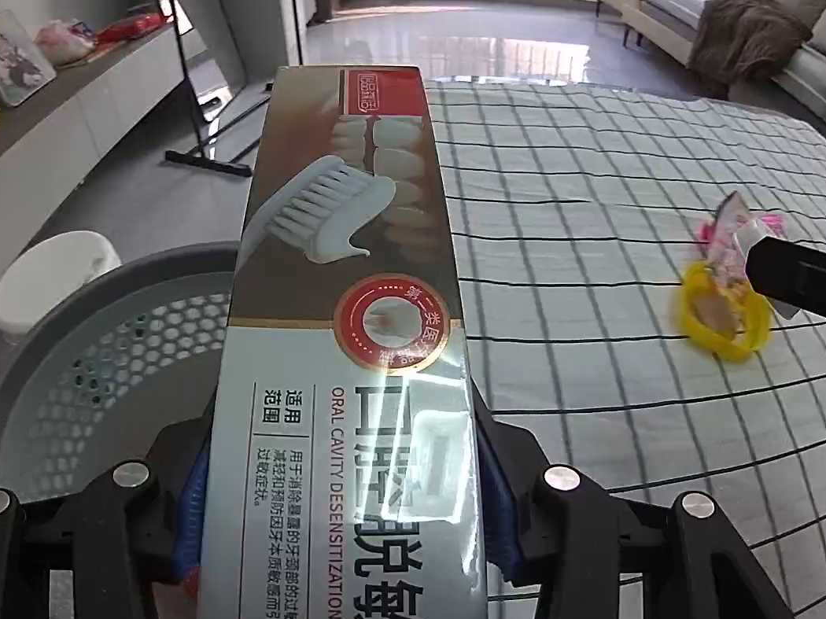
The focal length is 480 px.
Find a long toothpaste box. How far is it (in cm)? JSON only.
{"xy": [348, 366], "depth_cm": 9.6}
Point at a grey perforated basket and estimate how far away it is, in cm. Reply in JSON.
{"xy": [96, 366], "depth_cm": 30.1}
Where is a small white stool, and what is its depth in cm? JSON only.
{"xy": [57, 279], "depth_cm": 69.7}
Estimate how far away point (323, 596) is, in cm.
6.9
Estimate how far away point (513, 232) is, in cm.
33.4
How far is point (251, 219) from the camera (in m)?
0.120
